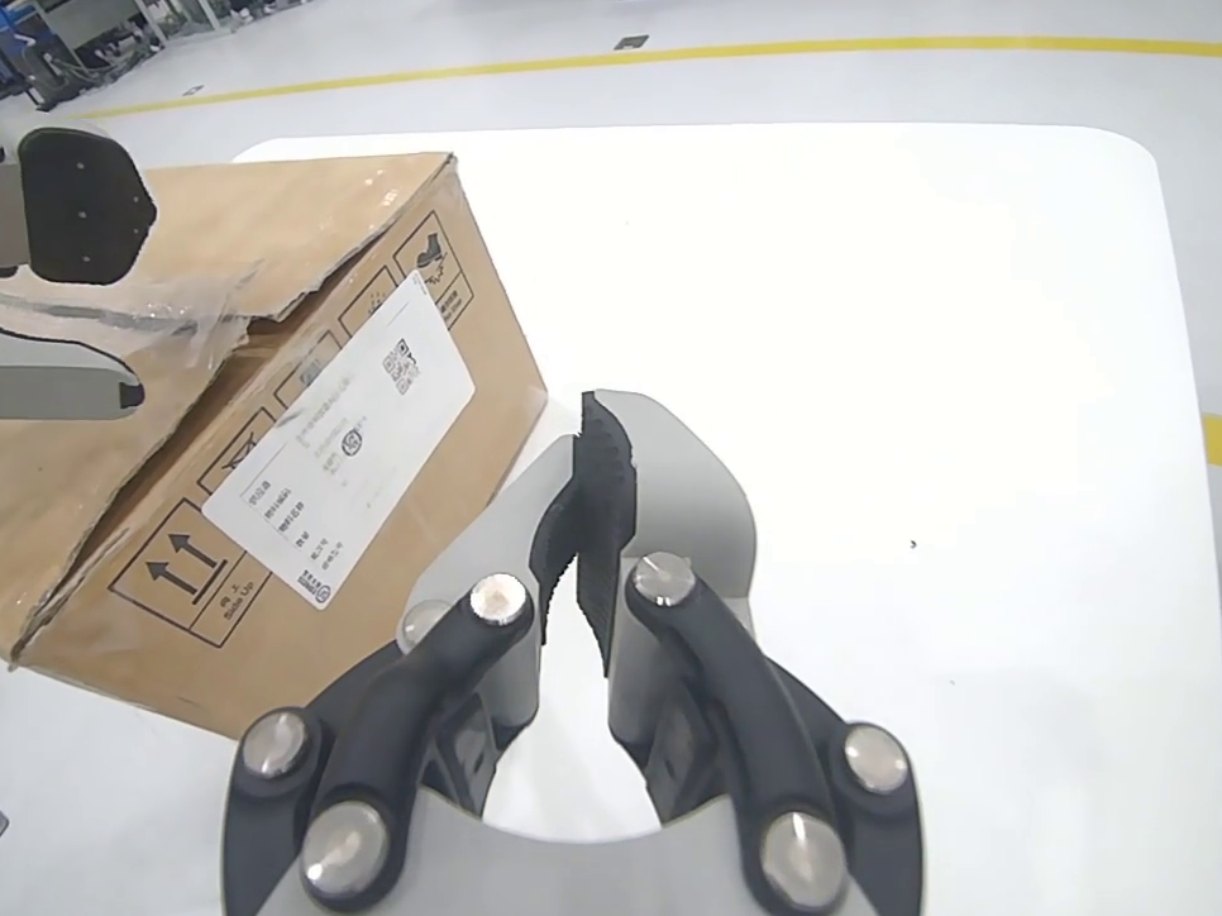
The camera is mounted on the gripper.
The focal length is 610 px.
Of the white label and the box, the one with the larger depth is the white label.
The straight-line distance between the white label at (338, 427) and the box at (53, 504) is 9cm.
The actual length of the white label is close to 12cm.
